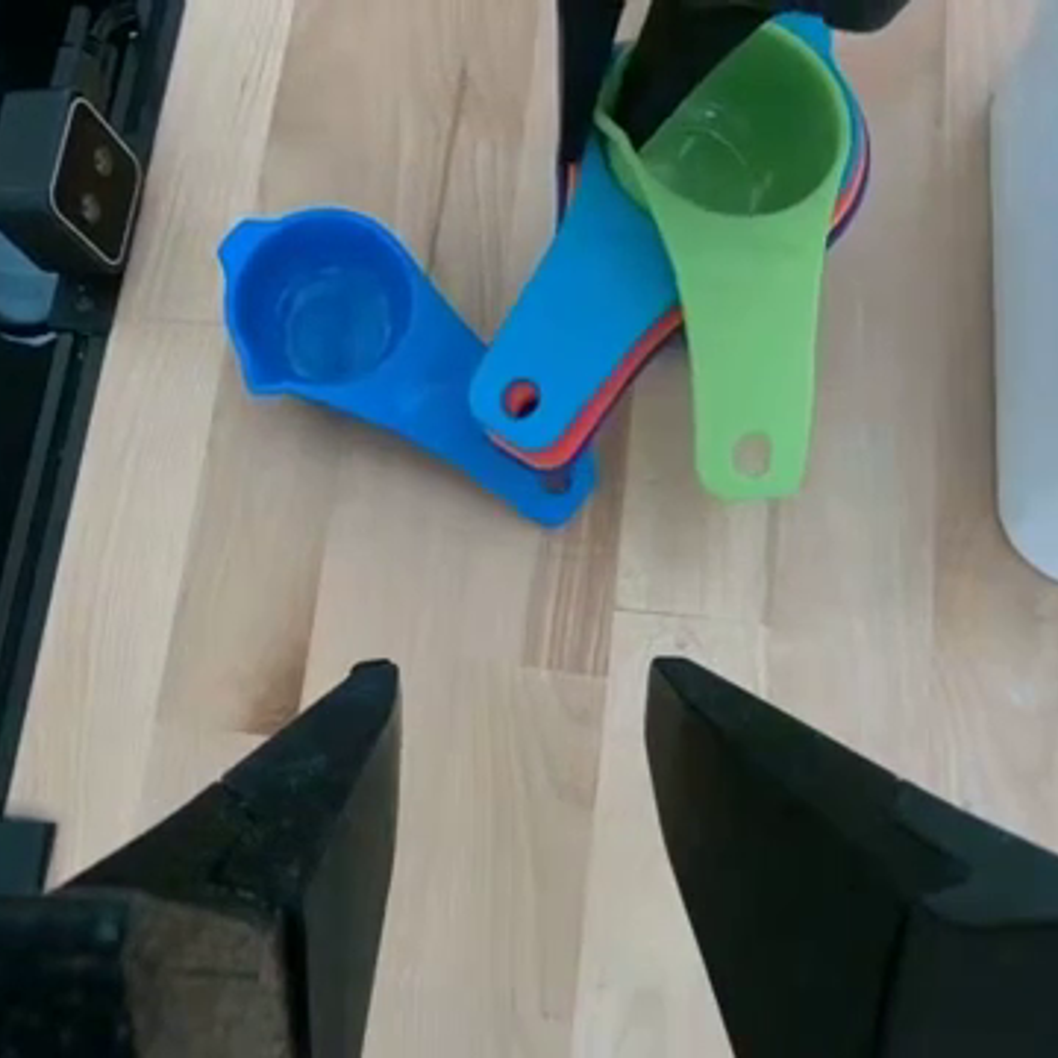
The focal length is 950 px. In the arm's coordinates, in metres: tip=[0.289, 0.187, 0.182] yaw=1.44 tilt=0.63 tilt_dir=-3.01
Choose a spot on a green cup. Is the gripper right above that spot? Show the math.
Green cup: at (733, 174)
Going straight down, the gripper lands at: (581, 747)
Offset right in the image ~ 0.049 m
Offset up in the image ~ 0.148 m
Image right, in the arm's axes = (cos(yaw), sin(yaw)) = (cos(1.44), sin(1.44)) = (0.130, 0.991)
Image up, in the arm's axes = (-sin(yaw), cos(yaw)) = (-0.991, 0.130)
Move = offset right * image right + offset up * image up = 0.049 * (0.130, 0.991) + 0.148 * (-0.991, 0.130) = (-0.140, 0.068) m
New position = tip + move = (0.289, 0.187) + (-0.140, 0.068) = (0.149, 0.255) m
Distance to move = sqrt((-0.140)**2 + 0.068**2) = 0.156 m
Lined up (within 0.02 m)? 0.156 >= 0.02, so no
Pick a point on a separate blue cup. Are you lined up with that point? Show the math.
Separate blue cup: at (354, 342)
Going straight down, the gripper lands at: (581, 747)
Offset right in the image ~ -0.070 m
Offset up in the image ~ 0.133 m
Image right, in the arm's axes = (cos(yaw), sin(yaw)) = (cos(1.44), sin(1.44)) = (0.130, 0.991)
Image up, in the arm's axes = (-sin(yaw), cos(yaw)) = (-0.991, 0.130)
Move = offset right * image right + offset up * image up = -0.070 * (0.130, 0.991) + 0.133 * (-0.991, 0.130) = (-0.141, -0.052) m
New position = tip + move = (0.289, 0.187) + (-0.141, -0.052) = (0.148, 0.135) m
Distance to move = sqrt((-0.141)**2 + (-0.052)**2) = 0.150 m
Lined up (within 0.02 m)? 0.150 >= 0.02, so no
